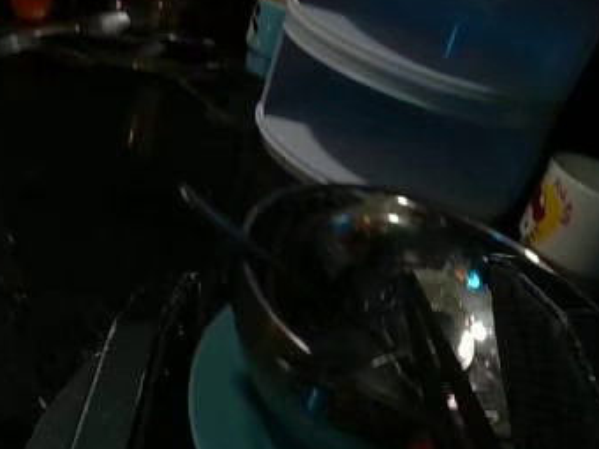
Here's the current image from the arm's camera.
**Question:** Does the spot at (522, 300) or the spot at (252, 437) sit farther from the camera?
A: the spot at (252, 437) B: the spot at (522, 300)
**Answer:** A

